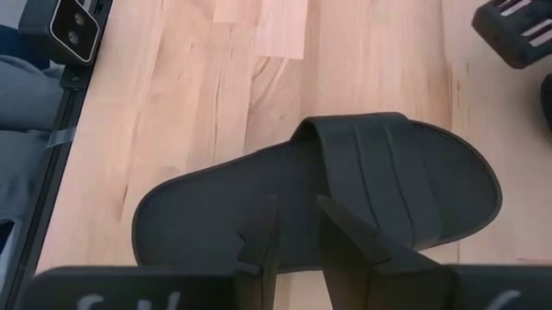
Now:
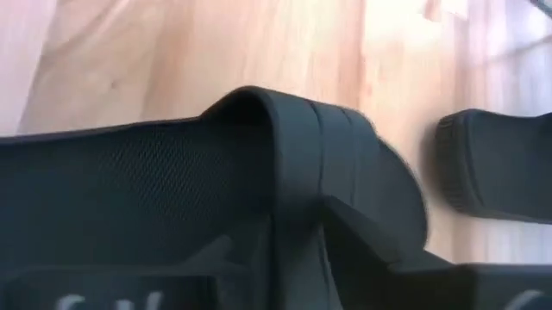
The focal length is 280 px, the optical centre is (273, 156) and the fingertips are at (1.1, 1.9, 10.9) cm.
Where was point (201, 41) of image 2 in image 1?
[325, 81]
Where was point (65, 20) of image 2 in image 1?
[255, 89]
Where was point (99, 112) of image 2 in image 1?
[277, 133]
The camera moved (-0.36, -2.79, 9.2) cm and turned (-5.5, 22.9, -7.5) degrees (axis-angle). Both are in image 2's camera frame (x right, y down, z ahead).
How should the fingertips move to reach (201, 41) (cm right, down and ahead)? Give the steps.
Match in image 1: (325, 81)
Lens distortion: small, but the point shifts too little to triangulate reliably
Depth: about 16.2 cm
Right of the camera = (x - centre x) * depth / focal length = (201 - 273) * 16.2 / 280 = -4.2 cm
Down from the camera = (y - centre y) * depth / focal length = (41 - 156) * 16.2 / 280 = -6.7 cm
From the fingertips = (right, down, depth) - fingertips = (-4.2, -6.7, 16.2) - (1.1, 1.9, 10.9) = (-5.3, -8.6, 5.3) cm
If I closed now, would that point be between the fingertips? no
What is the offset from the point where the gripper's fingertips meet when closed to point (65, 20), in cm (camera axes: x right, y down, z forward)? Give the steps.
Match in image 1: (255, 89)
Lens distortion: small
With the camera's turn undone = (255, 89) rotated by (5.5, -22.9, 7.5) degrees = (143, 40)
Shift in x = 143 - 65 = 78 px
Pixels from centre = 143 - 273 = -130 px
Depth = (focal length * move right - pixels from centre * move ahead) / shift = (280 * (-0.36) - (-130) * 9.2) / 78 = (-100.8 - (-1196)) / 78 = 1095.2 / 78 = 14.0 cm
Right of the camera: about -10.6 cm
Down from the camera: about -7.0 cm
From the fingertips = (right, down, depth) - fingertips = (-10.6, -7.0, 14.0) - (1.1, 1.9, 10.9) = (-11.7, -8.9, 3.1) cm
If I closed now, would that point be between the fingertips? no
